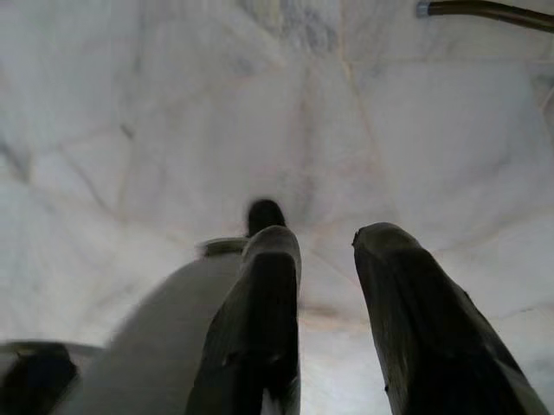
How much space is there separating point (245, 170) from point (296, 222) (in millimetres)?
136

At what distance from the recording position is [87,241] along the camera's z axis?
2.235 feet

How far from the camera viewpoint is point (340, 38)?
0.638m

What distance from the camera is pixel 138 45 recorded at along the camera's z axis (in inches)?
26.30

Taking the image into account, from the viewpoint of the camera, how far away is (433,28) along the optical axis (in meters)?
0.627

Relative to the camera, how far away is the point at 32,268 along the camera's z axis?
2.270ft

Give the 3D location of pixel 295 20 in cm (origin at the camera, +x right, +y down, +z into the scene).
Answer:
(4.0, -34.3, 64.4)

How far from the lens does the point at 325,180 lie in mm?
641

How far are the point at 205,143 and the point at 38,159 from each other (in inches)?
13.38

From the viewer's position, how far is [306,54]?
2.109ft

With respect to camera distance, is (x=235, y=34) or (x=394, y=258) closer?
(x=394, y=258)

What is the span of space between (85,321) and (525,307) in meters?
0.832

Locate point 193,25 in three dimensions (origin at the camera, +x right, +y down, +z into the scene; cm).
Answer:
(-15.4, -34.1, 65.9)

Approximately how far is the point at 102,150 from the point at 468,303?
2.379 ft

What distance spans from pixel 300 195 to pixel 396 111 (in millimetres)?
232

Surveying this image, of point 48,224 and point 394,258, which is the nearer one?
point 394,258

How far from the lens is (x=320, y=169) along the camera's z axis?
0.642 metres

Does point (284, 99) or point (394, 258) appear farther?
point (284, 99)

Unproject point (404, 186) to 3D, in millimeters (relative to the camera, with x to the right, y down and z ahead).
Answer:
(237, -33, 631)

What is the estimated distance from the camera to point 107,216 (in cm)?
67.7

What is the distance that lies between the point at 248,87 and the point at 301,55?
11.5 centimetres
